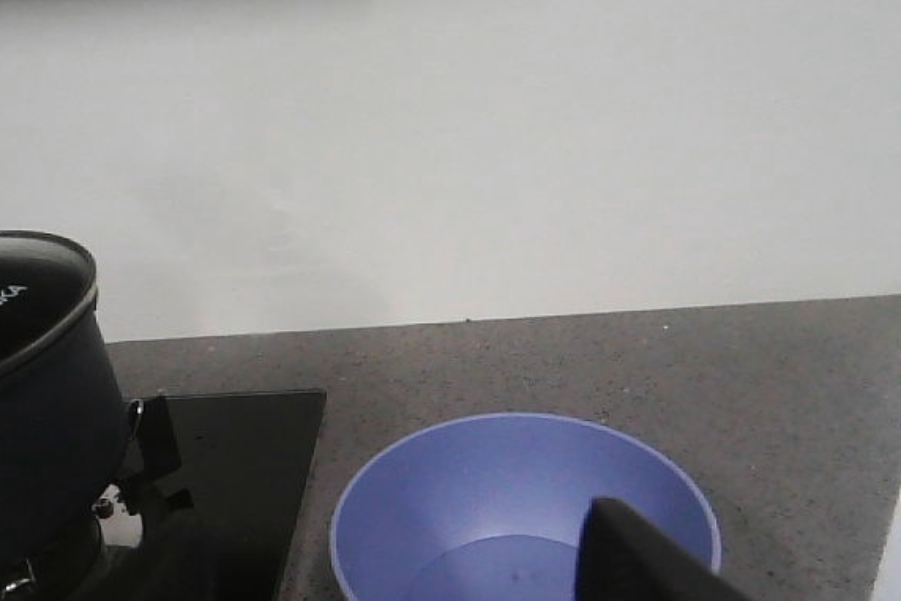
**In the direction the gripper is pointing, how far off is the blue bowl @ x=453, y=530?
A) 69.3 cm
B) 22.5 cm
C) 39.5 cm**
B)

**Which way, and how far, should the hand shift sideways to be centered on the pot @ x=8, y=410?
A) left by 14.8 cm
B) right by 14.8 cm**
A)

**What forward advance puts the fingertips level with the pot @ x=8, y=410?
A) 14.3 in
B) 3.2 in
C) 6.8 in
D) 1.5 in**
C)

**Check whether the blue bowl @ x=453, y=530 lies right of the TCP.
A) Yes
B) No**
A)

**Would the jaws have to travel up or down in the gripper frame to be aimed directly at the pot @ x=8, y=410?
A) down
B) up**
A)

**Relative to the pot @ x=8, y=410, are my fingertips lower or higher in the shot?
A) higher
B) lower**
B)

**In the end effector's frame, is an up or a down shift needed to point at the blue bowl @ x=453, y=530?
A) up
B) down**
B)

